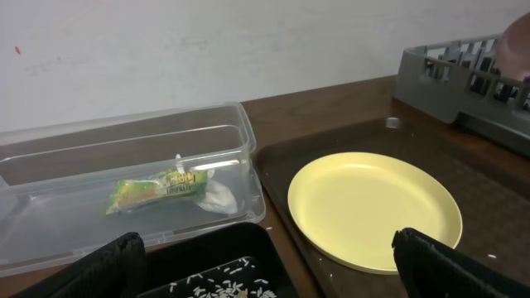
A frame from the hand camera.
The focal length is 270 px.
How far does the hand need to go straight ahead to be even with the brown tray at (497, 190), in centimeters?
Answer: 20.7
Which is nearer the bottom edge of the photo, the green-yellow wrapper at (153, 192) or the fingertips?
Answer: the fingertips
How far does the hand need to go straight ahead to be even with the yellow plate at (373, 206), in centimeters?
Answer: 18.8
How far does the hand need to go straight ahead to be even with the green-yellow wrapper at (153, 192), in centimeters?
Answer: 20.1
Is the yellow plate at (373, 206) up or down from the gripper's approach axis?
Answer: down
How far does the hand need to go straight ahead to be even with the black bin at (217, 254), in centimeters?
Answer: 11.9
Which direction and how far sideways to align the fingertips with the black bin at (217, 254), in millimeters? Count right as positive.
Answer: -48
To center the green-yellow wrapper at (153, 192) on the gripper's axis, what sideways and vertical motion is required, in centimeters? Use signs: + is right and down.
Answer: (-13.9, 12.0)
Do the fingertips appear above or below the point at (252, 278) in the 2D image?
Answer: above
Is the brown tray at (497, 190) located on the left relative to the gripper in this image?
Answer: nope
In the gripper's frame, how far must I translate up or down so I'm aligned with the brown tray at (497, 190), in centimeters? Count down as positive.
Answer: 12.1
